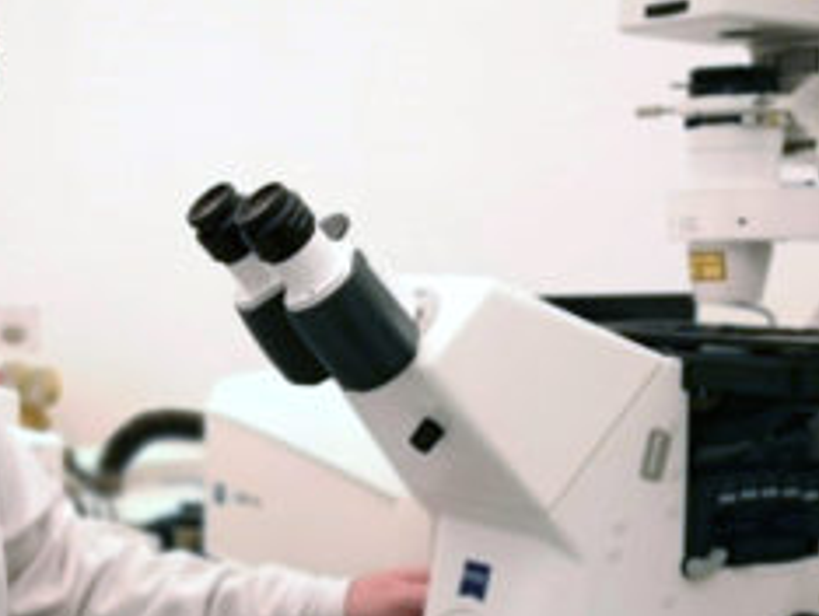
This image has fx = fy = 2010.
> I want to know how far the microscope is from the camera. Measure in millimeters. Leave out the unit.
1234
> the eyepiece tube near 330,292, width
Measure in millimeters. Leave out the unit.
53
